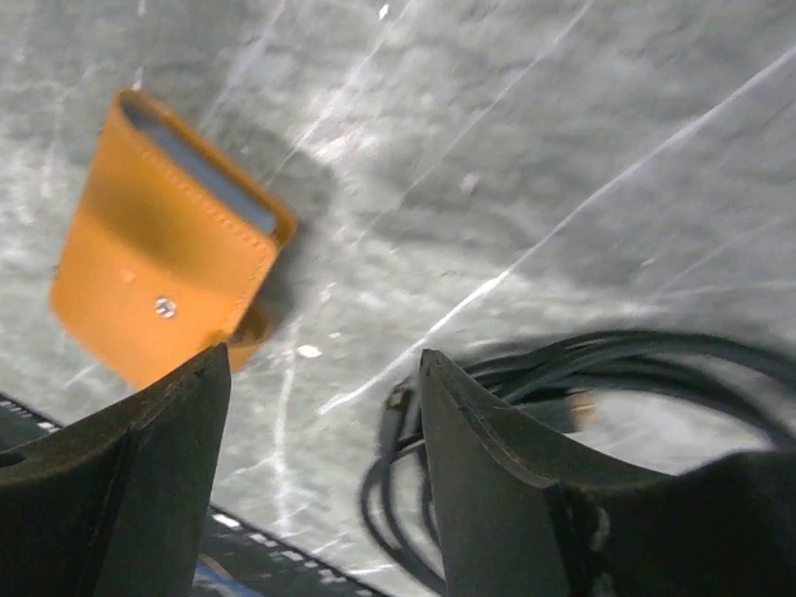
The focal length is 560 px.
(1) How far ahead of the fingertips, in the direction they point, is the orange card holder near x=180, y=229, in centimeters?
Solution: 4.7 centimeters
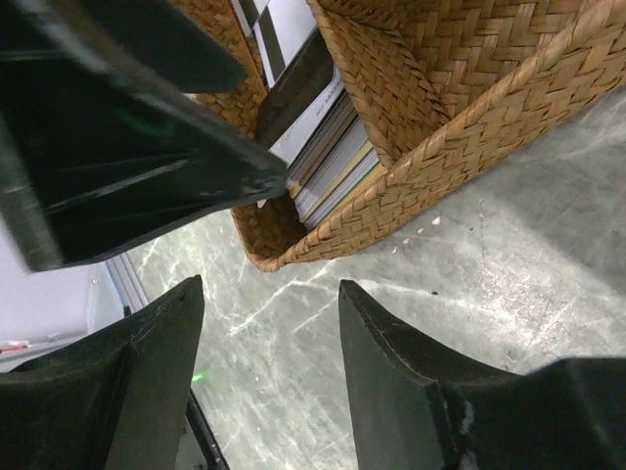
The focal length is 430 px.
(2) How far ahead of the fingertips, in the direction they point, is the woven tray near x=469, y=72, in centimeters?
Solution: 9.3 centimeters
